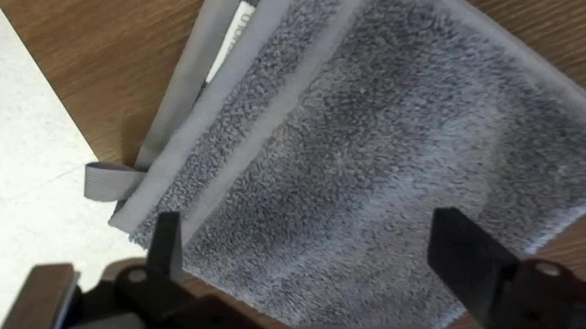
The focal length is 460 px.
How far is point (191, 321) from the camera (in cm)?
8.9
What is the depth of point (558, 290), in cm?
10.7
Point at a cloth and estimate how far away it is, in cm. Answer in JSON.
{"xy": [382, 111], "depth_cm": 18.0}
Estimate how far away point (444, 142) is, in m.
0.180
